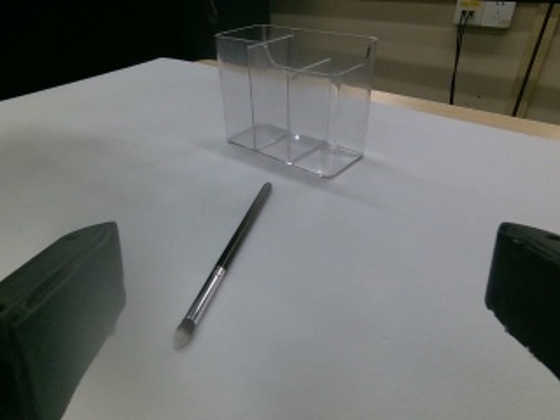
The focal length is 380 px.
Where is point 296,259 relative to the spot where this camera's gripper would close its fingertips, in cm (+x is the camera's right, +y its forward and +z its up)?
(0.4, 12.4, -2.5)

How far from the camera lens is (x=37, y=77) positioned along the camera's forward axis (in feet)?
2.797

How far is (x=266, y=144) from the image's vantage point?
1.120ft

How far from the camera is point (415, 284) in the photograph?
8.55 inches

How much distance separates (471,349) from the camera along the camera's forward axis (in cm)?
18.1

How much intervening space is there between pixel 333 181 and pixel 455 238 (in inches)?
4.09

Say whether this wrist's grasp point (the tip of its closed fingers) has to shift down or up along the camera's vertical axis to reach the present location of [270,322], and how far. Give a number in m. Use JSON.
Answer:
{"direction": "down", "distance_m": 0.052}

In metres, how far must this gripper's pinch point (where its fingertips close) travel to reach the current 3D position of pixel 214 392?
0.099

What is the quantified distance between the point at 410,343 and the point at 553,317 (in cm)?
12.2

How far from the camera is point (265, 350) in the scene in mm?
184

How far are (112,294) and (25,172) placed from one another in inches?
12.95

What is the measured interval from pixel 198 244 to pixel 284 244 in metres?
0.057

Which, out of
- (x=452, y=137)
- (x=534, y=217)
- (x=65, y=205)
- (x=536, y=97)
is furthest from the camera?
(x=536, y=97)

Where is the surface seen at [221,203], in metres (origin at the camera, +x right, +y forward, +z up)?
(-0.045, 0.289, 0.005)

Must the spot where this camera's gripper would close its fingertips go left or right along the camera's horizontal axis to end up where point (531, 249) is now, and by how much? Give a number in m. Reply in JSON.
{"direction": "right", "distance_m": 0.043}

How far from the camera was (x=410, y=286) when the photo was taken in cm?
21.6

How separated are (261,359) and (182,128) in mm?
299

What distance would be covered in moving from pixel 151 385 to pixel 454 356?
140 mm

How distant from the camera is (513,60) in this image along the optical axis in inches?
49.30

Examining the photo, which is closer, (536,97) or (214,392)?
(214,392)

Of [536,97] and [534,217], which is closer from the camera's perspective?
[534,217]

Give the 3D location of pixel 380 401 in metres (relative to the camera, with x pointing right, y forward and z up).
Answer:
(0.043, 0.162, -0.081)

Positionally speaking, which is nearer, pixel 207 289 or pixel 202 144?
pixel 207 289

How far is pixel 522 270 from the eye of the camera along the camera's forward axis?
0.255 feet

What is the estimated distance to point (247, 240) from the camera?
0.253 metres

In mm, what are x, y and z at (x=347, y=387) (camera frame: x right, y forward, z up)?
(30, 168, -78)

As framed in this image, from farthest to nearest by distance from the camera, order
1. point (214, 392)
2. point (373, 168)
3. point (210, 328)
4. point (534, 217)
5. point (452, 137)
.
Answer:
point (452, 137) > point (373, 168) > point (534, 217) > point (210, 328) > point (214, 392)
